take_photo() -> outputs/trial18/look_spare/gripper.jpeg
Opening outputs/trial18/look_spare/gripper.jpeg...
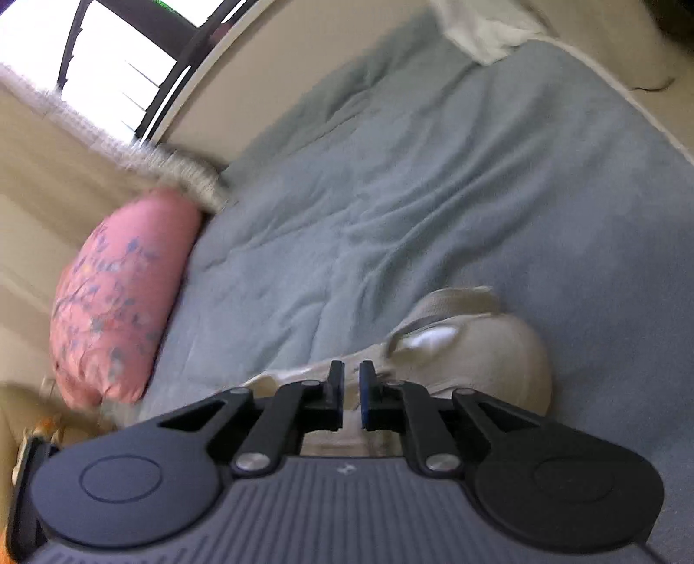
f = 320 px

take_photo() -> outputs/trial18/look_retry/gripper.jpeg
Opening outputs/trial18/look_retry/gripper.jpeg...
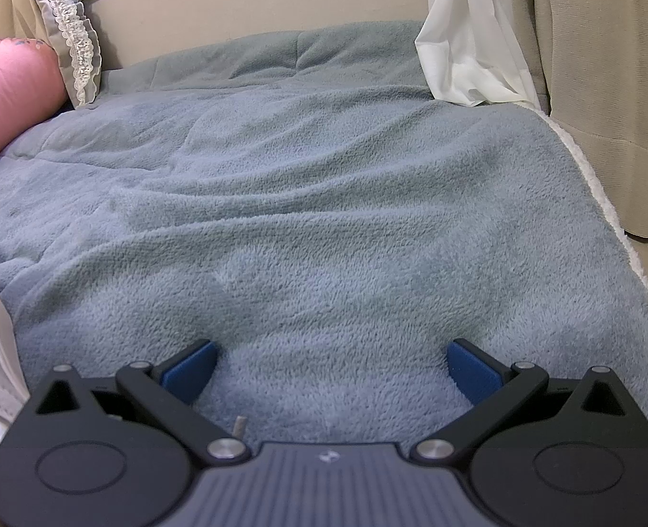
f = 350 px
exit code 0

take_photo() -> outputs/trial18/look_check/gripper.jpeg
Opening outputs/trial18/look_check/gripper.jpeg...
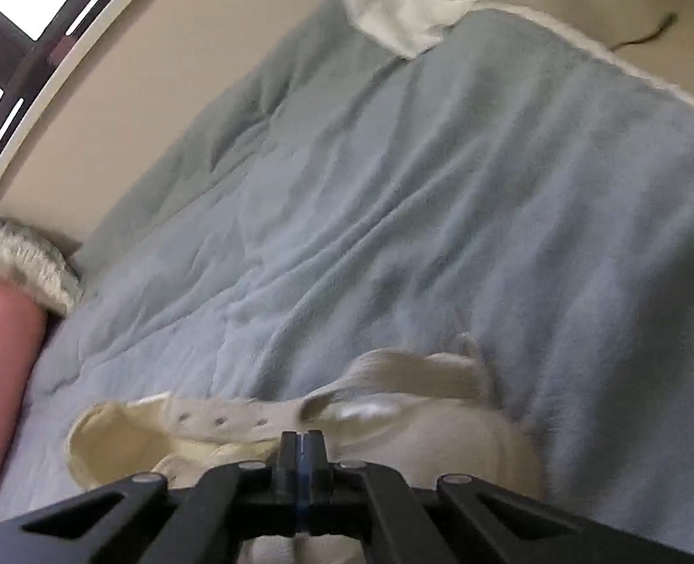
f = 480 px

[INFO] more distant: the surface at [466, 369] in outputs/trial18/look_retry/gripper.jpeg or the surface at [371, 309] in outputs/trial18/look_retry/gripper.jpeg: The surface at [371, 309] in outputs/trial18/look_retry/gripper.jpeg
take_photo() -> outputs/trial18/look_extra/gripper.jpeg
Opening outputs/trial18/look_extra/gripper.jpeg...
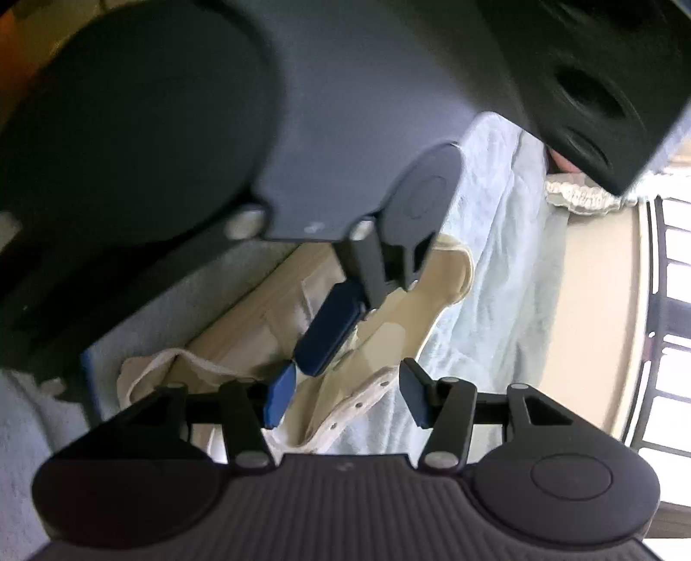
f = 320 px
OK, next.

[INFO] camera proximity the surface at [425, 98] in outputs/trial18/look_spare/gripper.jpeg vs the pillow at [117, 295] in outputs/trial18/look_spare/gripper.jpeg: The surface at [425, 98] in outputs/trial18/look_spare/gripper.jpeg
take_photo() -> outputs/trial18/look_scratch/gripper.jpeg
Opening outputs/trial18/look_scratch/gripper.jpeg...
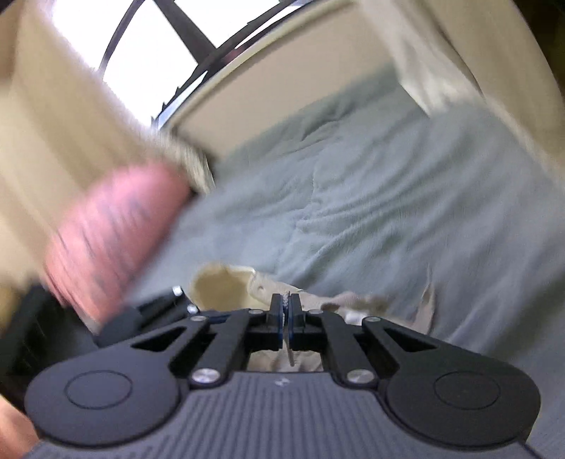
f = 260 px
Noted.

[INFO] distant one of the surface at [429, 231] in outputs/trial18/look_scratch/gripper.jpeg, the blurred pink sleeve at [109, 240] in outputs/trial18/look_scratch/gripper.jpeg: The blurred pink sleeve at [109, 240] in outputs/trial18/look_scratch/gripper.jpeg
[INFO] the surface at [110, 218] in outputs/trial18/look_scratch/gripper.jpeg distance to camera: 28.0 inches
